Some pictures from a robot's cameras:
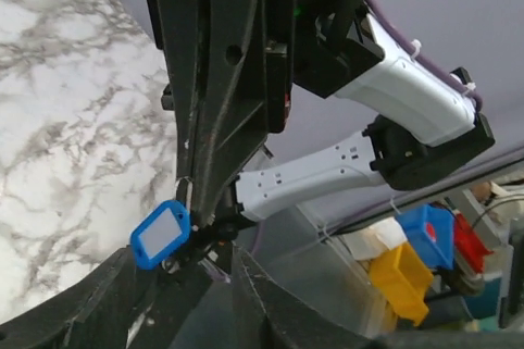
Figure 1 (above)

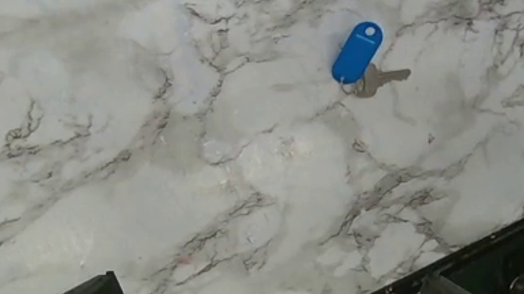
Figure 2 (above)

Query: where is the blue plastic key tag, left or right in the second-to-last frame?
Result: left
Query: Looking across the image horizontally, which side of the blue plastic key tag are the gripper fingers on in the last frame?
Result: left
